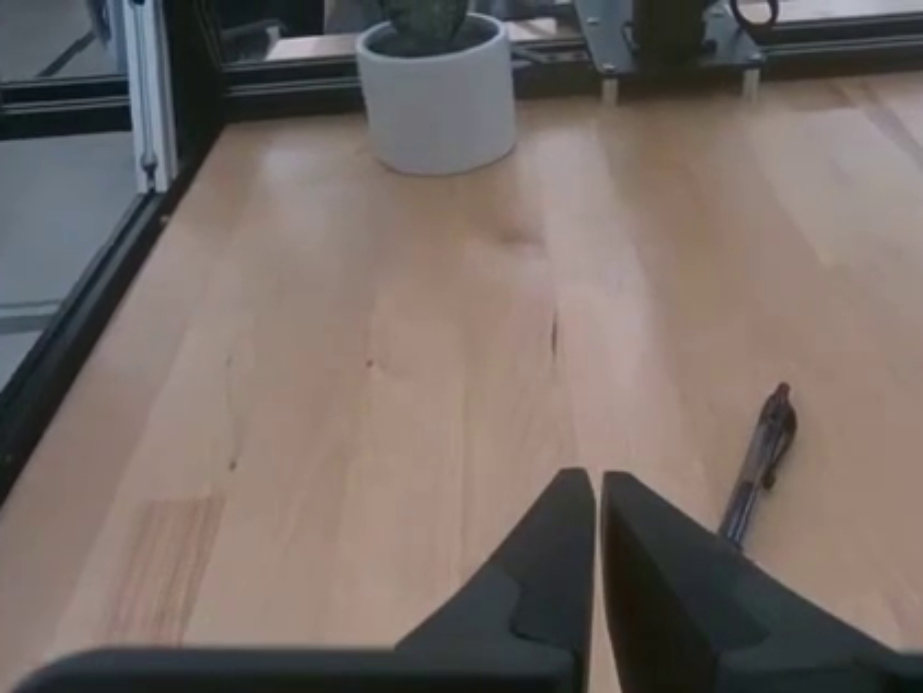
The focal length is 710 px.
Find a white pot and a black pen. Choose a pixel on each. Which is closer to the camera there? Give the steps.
White pot: at (439, 99), depth ~ 44.3 cm
Black pen: at (777, 426), depth ~ 28.7 cm
Compare the depths: 28.7 < 44.3
Closer to the camera: black pen
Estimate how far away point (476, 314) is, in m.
0.36
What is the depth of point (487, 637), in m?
0.06
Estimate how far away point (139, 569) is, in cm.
26.0
